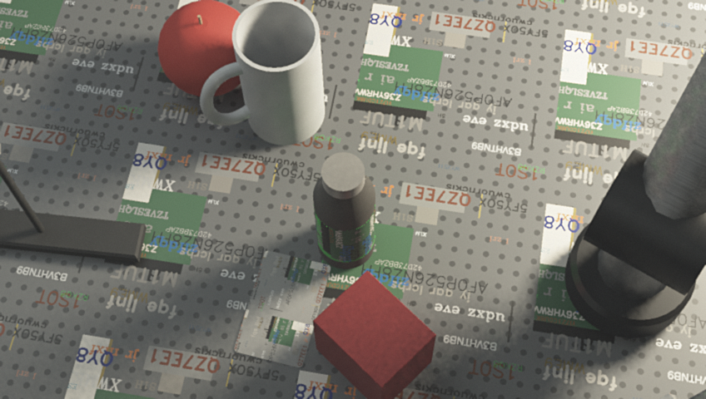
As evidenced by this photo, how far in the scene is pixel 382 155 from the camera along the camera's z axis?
91.8 cm

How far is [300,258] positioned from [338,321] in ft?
0.34

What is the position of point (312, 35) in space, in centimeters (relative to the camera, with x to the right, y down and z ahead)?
(-3.1, -12.6, 85.9)

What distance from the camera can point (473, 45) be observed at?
3.161ft

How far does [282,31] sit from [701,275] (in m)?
0.38

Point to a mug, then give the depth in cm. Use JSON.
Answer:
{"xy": [274, 92], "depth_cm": 84.7}

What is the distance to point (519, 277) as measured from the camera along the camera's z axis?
2.859ft

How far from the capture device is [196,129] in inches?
36.66

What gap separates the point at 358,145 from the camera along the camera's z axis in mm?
923

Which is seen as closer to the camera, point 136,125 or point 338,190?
point 338,190

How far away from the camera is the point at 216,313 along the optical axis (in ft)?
2.83

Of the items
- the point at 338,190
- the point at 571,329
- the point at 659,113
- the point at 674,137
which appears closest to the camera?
the point at 674,137

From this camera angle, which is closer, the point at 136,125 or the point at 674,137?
the point at 674,137

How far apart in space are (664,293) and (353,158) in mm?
255

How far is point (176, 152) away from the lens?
3.025 feet

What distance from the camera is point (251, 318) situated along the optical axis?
85.9 centimetres

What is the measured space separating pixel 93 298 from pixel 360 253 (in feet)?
0.69

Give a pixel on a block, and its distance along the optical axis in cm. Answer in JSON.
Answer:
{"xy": [374, 339], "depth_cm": 78.2}

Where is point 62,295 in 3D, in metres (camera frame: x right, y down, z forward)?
(-0.226, 0.075, 0.869)
